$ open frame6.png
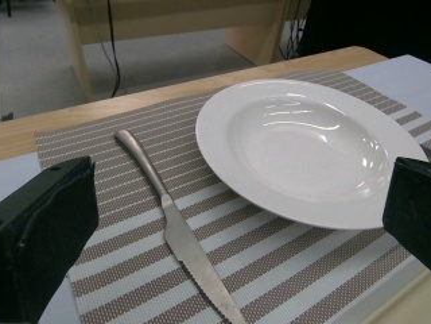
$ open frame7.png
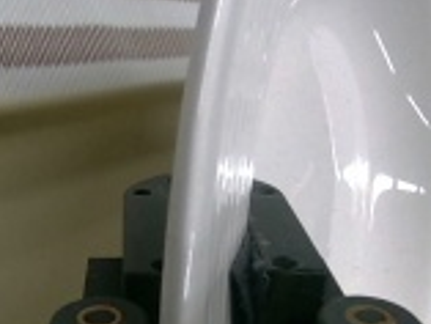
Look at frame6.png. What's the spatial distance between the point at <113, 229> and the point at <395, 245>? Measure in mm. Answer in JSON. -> {"answer_mm": 226}
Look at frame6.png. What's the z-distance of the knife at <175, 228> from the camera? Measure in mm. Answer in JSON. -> {"answer_mm": 228}
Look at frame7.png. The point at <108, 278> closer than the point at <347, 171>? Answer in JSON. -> {"answer": true}
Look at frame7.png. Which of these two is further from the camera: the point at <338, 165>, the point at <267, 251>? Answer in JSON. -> {"answer": "point at <338, 165>"}
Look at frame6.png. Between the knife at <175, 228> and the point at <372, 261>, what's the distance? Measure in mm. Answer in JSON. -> {"answer_mm": 153}
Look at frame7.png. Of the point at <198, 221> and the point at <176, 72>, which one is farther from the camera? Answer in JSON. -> {"answer": "point at <176, 72>"}
